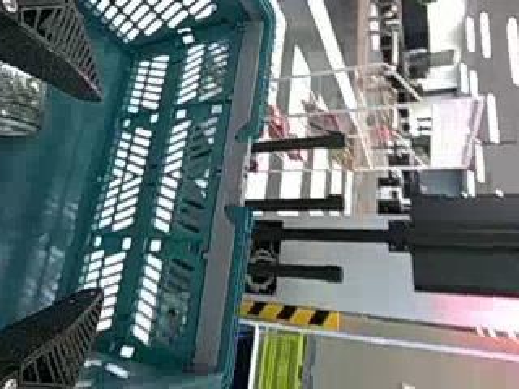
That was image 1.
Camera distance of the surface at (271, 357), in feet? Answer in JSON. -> {"answer_ft": 6}
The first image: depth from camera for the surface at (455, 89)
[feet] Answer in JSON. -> {"answer_ft": 24}
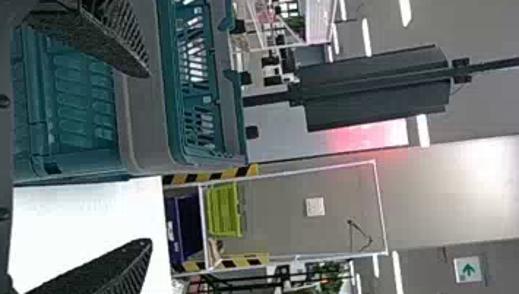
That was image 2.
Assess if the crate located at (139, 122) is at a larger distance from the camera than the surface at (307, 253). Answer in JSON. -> {"answer": false}
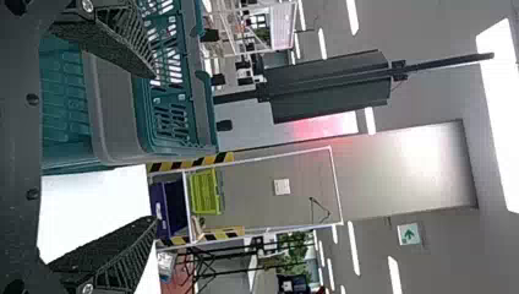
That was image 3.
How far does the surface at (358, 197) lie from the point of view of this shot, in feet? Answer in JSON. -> {"answer_ft": 7}
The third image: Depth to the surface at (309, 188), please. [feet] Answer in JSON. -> {"answer_ft": 7}
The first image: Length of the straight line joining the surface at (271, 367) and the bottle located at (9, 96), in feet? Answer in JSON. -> {"answer_ft": 5}
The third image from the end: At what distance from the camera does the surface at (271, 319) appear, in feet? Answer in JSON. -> {"answer_ft": 7}
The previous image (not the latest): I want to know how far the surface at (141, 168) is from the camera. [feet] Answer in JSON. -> {"answer_ft": 1}
